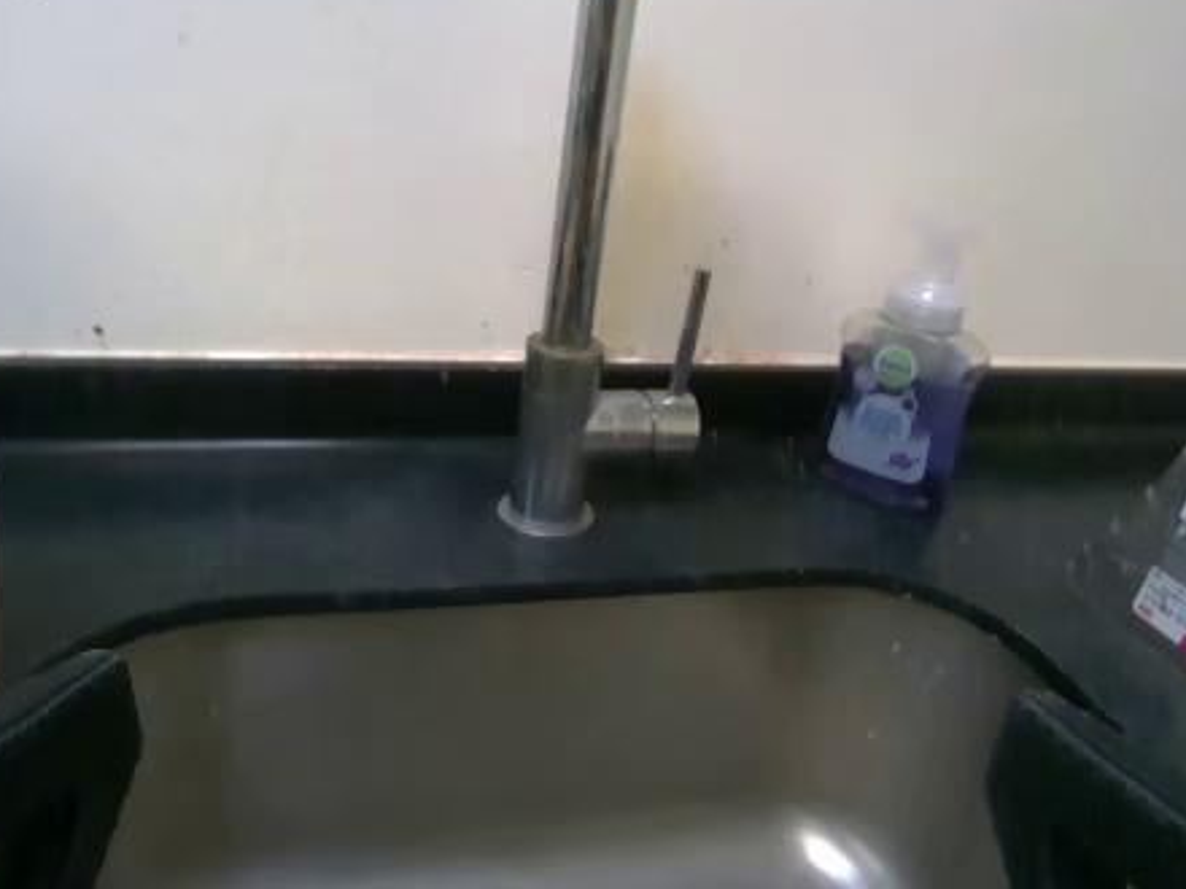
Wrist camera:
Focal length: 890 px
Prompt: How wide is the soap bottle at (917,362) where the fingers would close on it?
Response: The breadth of the soap bottle at (917,362) is about 2.9 inches.

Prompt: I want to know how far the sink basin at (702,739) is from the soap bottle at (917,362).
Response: The distance separating the sink basin at (702,739) and the soap bottle at (917,362) is roughly 9.2 inches.

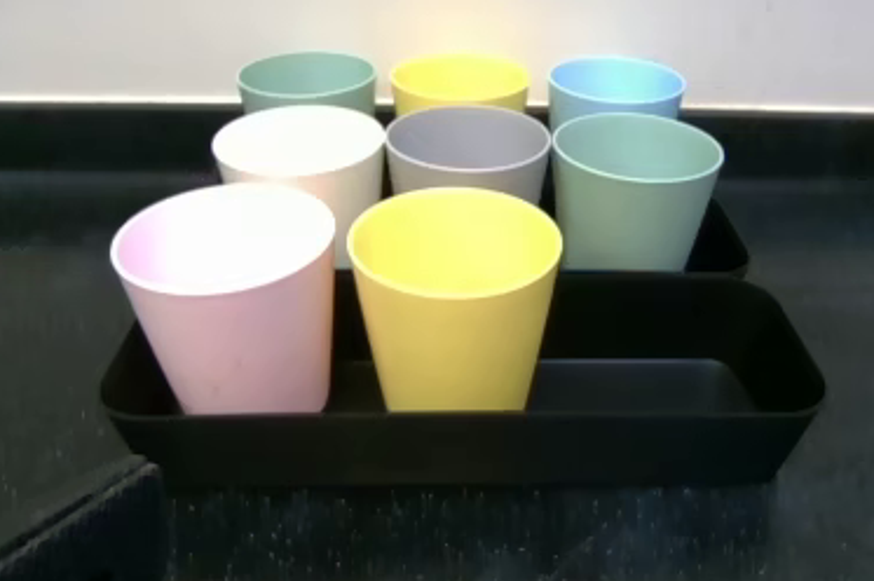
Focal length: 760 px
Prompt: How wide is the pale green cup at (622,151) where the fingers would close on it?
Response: The breadth of the pale green cup at (622,151) is about 2.5 inches.

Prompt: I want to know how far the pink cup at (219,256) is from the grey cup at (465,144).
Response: The distance separating the pink cup at (219,256) and the grey cup at (465,144) is roughly 5.4 inches.

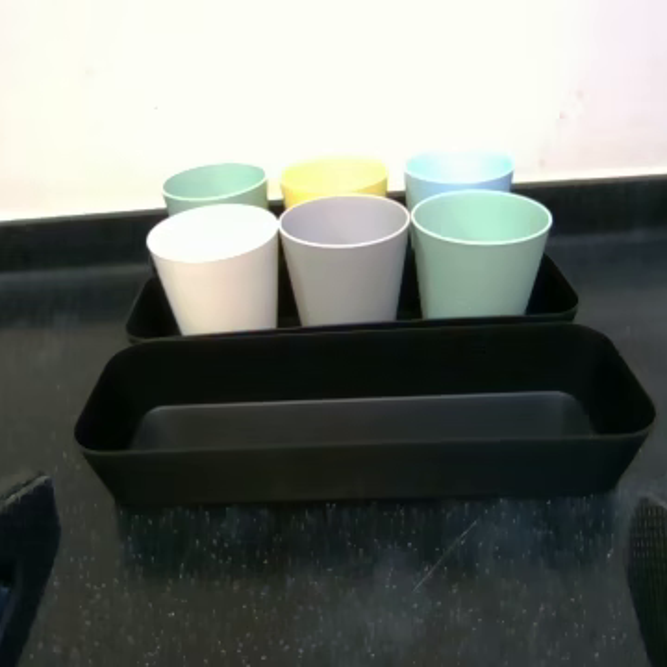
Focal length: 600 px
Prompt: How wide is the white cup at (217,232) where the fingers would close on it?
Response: The breadth of the white cup at (217,232) is about 2.6 inches.

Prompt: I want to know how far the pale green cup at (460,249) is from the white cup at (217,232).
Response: The distance separating the pale green cup at (460,249) and the white cup at (217,232) is roughly 5.6 inches.

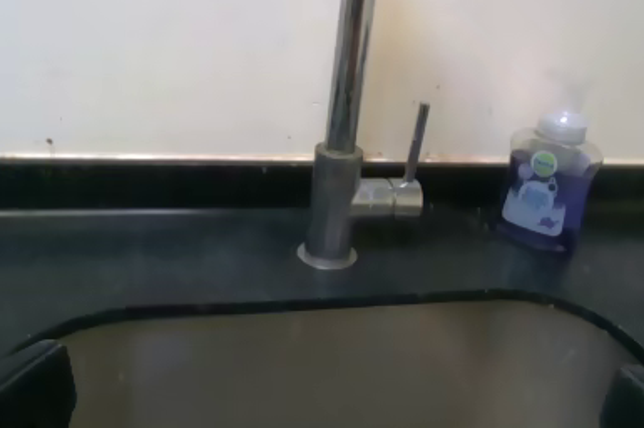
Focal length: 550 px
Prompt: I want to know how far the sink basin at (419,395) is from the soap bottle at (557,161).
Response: The distance separating the sink basin at (419,395) and the soap bottle at (557,161) is roughly 9.3 inches.

